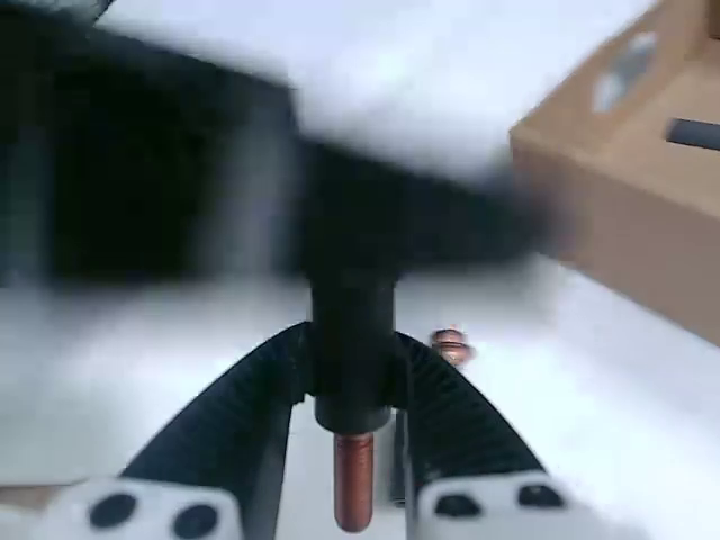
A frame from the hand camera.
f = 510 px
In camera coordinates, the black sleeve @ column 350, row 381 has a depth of 5 inches.
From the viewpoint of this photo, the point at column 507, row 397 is 8 inches away.
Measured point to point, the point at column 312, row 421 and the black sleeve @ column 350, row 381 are 4 inches apart.
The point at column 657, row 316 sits 8 inches from the camera.
